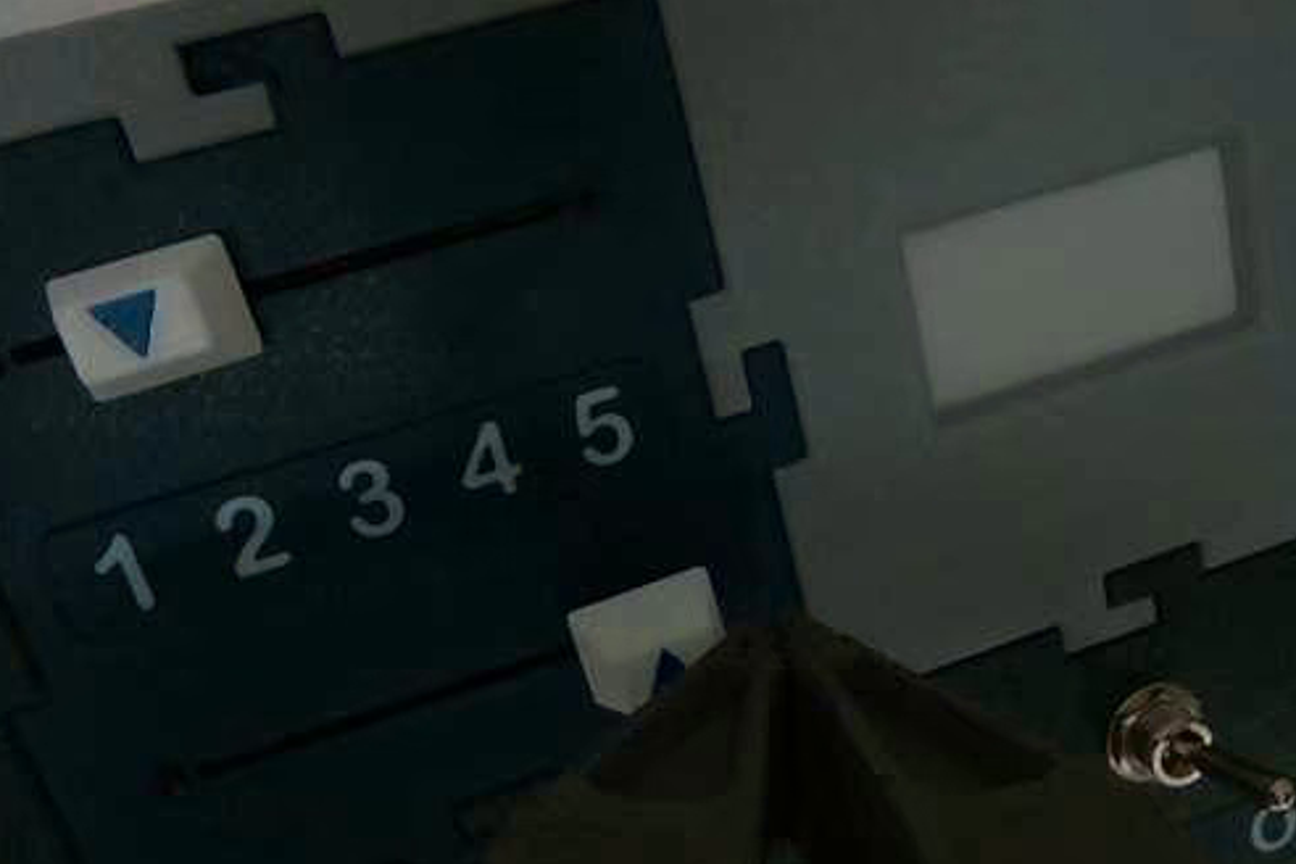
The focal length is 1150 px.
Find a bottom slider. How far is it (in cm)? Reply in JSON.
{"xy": [646, 628], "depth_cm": 14.3}
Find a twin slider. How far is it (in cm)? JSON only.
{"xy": [146, 320], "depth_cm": 11.6}
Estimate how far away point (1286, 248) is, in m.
0.16
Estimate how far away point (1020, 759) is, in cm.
9.4
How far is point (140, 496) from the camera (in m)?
0.13
